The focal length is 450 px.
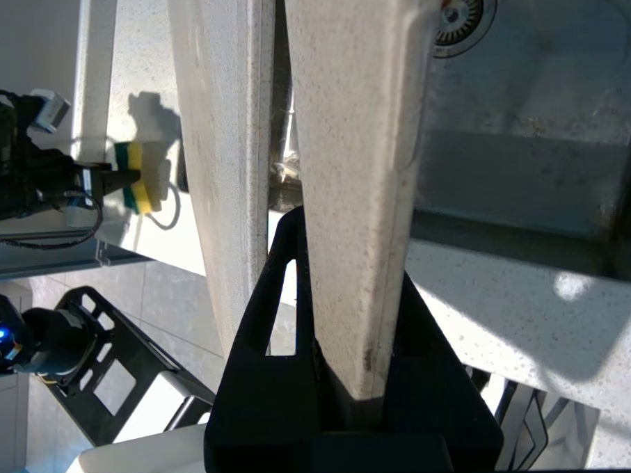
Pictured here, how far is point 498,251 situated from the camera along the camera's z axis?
0.415m

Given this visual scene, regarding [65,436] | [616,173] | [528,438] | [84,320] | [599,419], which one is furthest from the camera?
[65,436]

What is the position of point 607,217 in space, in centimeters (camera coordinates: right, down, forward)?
(32.8, -2.2, 53.4)

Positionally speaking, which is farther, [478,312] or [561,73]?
[561,73]

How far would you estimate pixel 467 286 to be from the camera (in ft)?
1.327

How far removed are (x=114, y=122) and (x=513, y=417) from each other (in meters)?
0.957

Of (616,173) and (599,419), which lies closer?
(599,419)

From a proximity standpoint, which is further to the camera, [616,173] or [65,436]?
[65,436]

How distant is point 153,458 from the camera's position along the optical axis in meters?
0.383

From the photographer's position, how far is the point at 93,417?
1.972ft

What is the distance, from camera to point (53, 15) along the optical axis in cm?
57.7

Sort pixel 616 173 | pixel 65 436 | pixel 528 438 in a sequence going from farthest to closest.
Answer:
pixel 65 436 > pixel 528 438 > pixel 616 173

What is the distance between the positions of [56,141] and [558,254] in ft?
2.121

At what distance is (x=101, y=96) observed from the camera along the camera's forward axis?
2.080 feet

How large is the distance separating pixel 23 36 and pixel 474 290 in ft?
2.052

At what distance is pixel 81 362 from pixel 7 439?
250.0cm

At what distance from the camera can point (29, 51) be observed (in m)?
0.565

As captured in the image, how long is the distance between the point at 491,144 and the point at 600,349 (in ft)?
0.995

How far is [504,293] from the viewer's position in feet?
1.282

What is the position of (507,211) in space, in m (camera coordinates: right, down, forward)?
(0.238, -0.031, 0.583)

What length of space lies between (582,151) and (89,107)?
25.49 inches

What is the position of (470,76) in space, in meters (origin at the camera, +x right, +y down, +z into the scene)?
(0.196, -0.205, 0.590)

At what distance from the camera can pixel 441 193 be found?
619 mm
